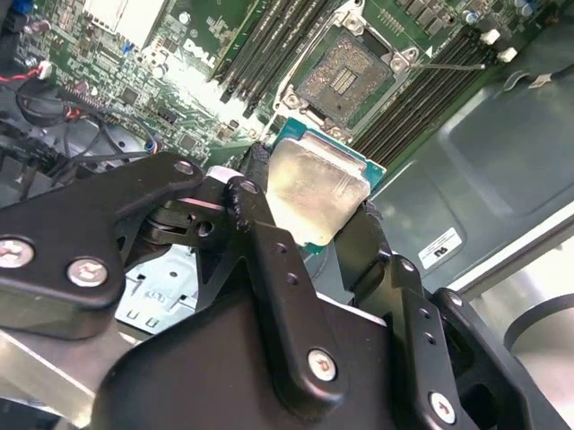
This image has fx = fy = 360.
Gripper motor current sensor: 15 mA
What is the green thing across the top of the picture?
A circuit board

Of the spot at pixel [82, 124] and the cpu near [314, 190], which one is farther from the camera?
The spot at pixel [82, 124]

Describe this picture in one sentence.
A black robotic gripper holds a computer processor above a green circuit board with an open socket and memory slots, inside a metal case.

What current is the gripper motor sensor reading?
The gripper motor current sensor reads 15 mA.

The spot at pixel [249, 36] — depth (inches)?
About 10.1 inches

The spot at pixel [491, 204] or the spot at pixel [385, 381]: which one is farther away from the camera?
The spot at pixel [491, 204]

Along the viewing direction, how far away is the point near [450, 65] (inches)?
About 10.4 inches

